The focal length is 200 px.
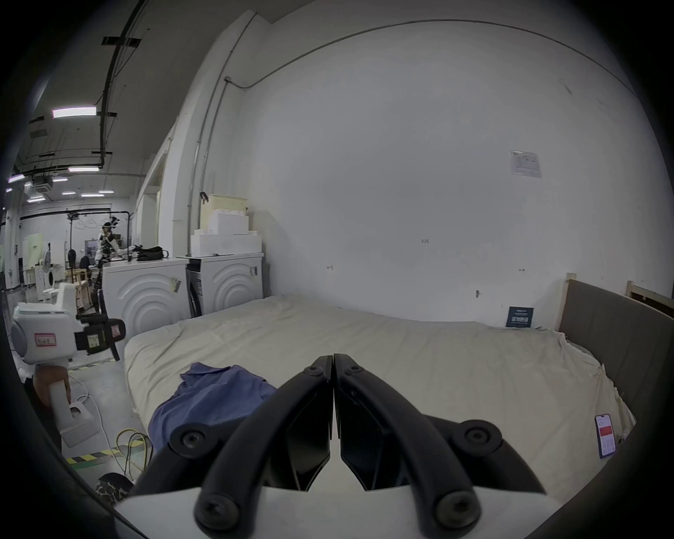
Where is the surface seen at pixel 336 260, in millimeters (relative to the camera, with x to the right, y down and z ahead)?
(-6, -64, 1377)

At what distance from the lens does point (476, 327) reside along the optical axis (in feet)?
2.883

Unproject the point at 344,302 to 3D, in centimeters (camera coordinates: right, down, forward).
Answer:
(4.8, 22.6, 137.3)

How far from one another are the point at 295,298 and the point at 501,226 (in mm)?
1440

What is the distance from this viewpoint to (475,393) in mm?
418

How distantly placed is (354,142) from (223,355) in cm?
145.1

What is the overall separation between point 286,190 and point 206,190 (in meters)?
1.055

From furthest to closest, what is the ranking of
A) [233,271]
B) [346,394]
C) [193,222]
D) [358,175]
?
[193,222] > [233,271] > [358,175] > [346,394]

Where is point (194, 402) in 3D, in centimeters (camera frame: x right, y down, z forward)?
(-36.9, 34.2, 35.3)

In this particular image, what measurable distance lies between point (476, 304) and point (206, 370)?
1314mm

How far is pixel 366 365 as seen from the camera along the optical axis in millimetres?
632

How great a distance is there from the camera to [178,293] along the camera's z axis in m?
0.957

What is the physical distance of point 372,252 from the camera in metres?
1.243

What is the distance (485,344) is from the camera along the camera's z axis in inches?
27.12

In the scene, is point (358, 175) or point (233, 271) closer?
point (358, 175)

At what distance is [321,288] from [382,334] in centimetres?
68.0

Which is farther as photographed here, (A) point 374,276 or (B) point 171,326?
(A) point 374,276

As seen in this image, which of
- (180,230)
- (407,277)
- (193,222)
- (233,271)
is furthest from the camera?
(193,222)

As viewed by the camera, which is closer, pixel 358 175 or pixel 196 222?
pixel 358 175

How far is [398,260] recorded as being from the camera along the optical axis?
1167 mm

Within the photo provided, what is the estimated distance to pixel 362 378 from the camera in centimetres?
7.8

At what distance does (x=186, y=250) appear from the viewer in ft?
5.457

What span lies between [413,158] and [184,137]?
7.370 feet
